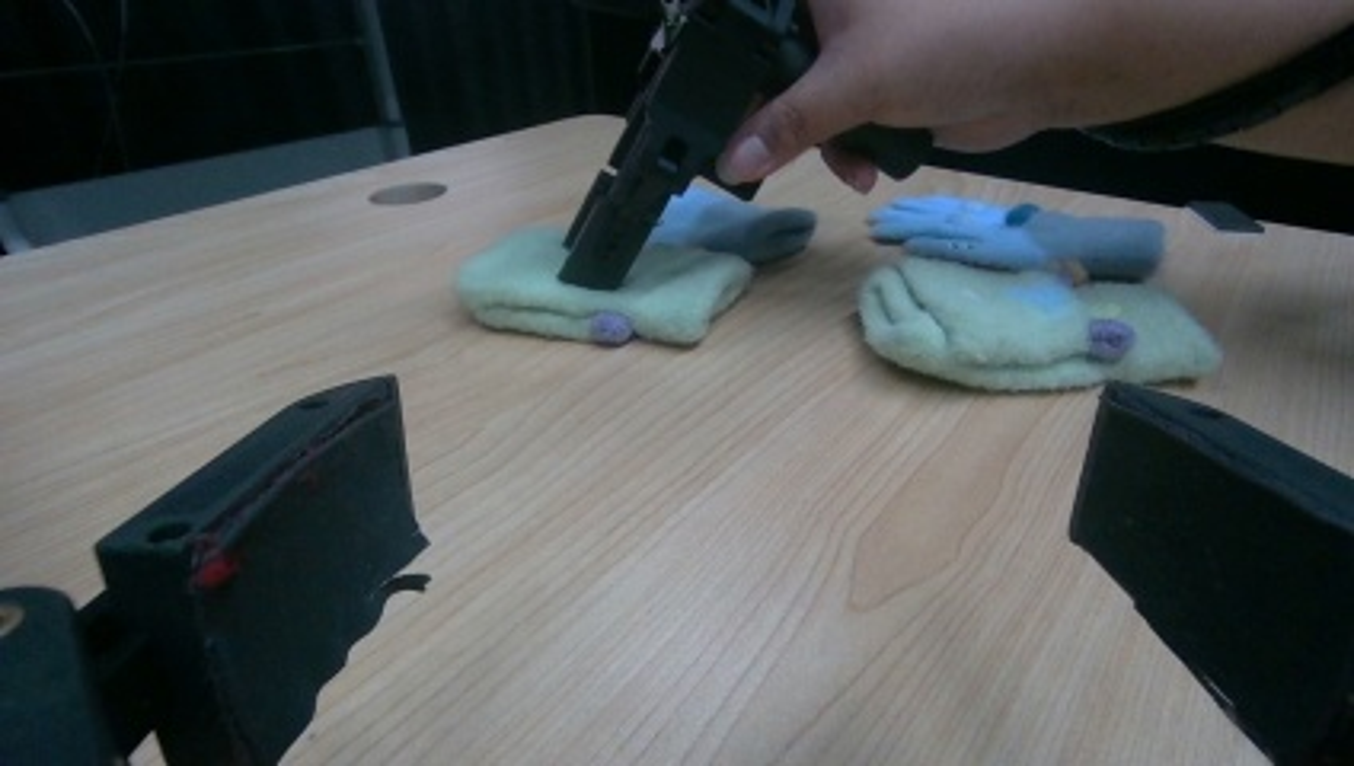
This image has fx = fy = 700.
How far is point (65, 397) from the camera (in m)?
0.251
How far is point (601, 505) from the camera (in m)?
0.195
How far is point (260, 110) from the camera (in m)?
1.474
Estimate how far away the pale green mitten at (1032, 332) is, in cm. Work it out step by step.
Actual span ≈ 12.4 cm
Edge pixels: (861, 313), (1217, 353)
Span in the image = √((1217 - 861)² + (353 - 313)²) = 358 px
Depth = focal length × actual span / span in the image = 700 × 12.4 / 358 = 24.2 cm
